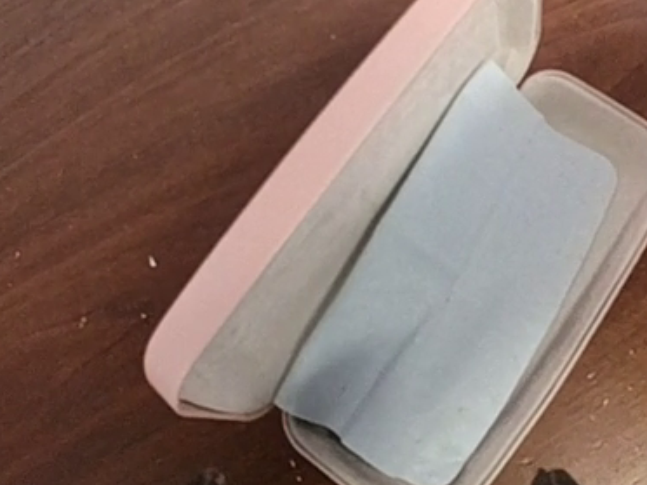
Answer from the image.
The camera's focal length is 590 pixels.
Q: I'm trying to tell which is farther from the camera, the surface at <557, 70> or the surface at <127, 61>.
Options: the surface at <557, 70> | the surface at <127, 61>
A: the surface at <127, 61>
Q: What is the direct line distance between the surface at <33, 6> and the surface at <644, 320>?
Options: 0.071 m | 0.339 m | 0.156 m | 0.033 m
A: 0.339 m
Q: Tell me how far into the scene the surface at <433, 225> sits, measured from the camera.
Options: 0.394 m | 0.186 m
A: 0.186 m
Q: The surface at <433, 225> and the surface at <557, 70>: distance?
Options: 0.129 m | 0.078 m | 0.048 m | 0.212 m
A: 0.078 m
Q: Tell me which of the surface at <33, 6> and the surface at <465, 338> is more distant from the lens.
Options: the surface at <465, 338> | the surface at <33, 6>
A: the surface at <33, 6>
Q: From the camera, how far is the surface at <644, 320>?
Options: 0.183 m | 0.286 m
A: 0.183 m
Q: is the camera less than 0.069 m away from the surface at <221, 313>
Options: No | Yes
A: No
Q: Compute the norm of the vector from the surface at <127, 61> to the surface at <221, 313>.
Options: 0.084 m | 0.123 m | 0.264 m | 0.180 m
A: 0.180 m
